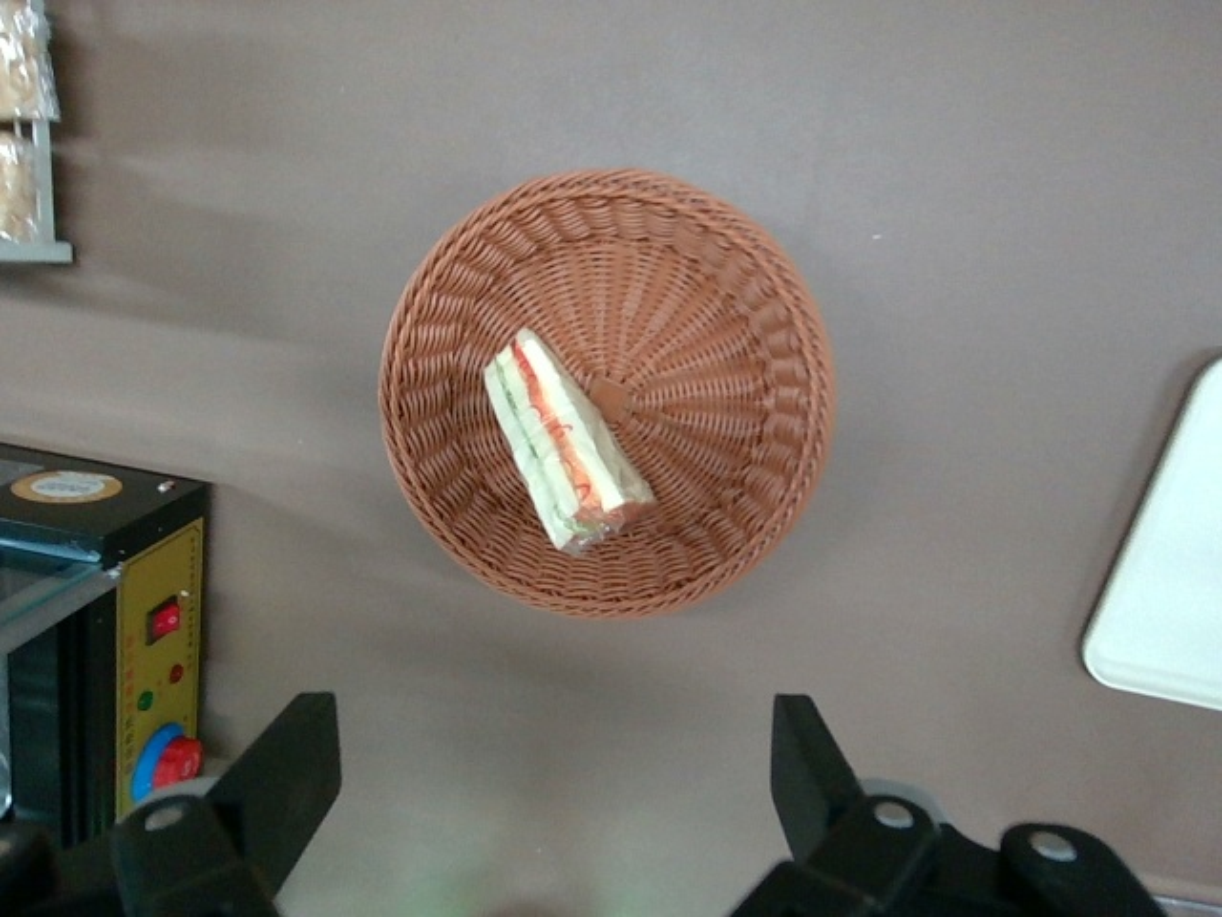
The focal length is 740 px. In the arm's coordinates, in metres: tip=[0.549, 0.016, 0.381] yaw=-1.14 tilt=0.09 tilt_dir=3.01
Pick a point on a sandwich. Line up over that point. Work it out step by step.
Sandwich: pixel (568, 440)
Spot straight below the gripper: (619, 419)
Gap right in the picture ≈ -0.028 m
Gap up in the picture ≈ 0.002 m
Picture right, in the arm's axes = (cos(yaw), sin(yaw)) = (cos(-1.14), sin(-1.14)) = (0.418, -0.909)
Picture up, in the arm's axes = (-sin(yaw), cos(yaw)) = (0.909, 0.418)
Move = gap right · picture right + gap up · picture up = -0.028 · (0.418, -0.909) + 0.002 · (0.909, 0.418) = (-0.010, 0.026) m
Target = tip + move = (0.549, 0.016) + (-0.010, 0.026) = (0.539, 0.042) m
Length of the move = √((-0.010)² + 0.026²) = 0.028 m
Lined up to begin with (within 0.02 m)? 0.028 ≥ 0.02, so no
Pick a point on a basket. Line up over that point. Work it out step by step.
Basket: pixel (716, 308)
Spot straight below the gripper: (619, 419)
Gap right in the picture ≈ 0.066 m
Gap up in the picture ≈ 0.076 m
Picture right, in the arm's axes = (cos(yaw), sin(yaw)) = (cos(-1.14), sin(-1.14)) = (0.418, -0.909)
Picture up, in the arm's axes = (-sin(yaw), cos(yaw)) = (0.909, 0.418)
Move = gap right · picture right + gap up · picture up = 0.066 · (0.418, -0.909) + 0.076 · (0.909, 0.418) = (0.097, -0.028) m
Target = tip + move = (0.549, 0.016) + (0.097, -0.028) = (0.646, -0.012) m
Length of the move = √(0.097² + (-0.028)²) = 0.101 m
Lined up to begin with (within 0.02 m)? 0.101 ≥ 0.02, so no
